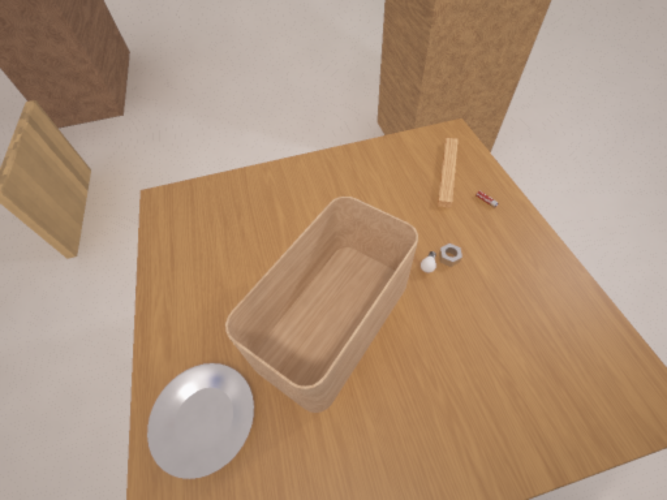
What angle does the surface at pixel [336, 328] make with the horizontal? 0 deg.
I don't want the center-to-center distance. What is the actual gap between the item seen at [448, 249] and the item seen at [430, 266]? 0.9 cm.
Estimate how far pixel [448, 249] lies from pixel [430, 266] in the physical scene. 6.6 cm.
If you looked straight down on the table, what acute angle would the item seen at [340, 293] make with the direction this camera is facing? 38 deg.
